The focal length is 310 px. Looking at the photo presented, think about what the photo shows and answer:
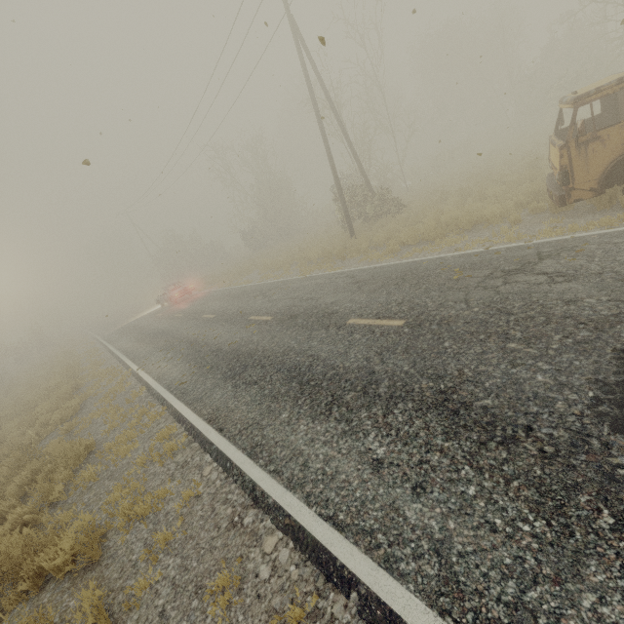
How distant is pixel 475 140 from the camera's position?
2983cm

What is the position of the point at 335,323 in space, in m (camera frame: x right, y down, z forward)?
(0.56, 0.27, 7.38)

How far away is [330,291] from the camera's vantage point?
9.93m

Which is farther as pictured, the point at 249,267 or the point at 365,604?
the point at 249,267

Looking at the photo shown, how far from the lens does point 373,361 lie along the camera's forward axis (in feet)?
17.4

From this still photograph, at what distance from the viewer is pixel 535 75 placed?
1059 inches

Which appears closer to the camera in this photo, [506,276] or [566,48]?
[506,276]

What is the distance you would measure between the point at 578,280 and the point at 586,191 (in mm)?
4030

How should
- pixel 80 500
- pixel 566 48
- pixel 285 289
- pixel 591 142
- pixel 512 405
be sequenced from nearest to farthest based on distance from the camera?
pixel 512 405, pixel 80 500, pixel 591 142, pixel 285 289, pixel 566 48

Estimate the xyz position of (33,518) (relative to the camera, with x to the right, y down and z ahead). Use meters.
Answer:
(-5.13, 3.80, 5.75)

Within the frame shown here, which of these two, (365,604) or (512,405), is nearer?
(365,604)

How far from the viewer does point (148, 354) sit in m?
13.2

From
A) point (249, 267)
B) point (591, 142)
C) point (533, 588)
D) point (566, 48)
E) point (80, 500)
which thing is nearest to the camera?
point (533, 588)

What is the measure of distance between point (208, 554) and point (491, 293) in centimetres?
578

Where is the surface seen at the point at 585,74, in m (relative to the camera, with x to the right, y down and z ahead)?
(18.15, -15.75, 20.70)

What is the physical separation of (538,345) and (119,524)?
255 inches

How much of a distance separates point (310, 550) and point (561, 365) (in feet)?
11.2

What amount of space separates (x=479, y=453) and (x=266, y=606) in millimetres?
2496

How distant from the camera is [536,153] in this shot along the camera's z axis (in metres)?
15.5

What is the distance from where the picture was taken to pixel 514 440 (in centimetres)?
306

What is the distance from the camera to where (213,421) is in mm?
6027

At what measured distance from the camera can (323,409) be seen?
4.81 metres

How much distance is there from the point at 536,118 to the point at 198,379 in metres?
34.3
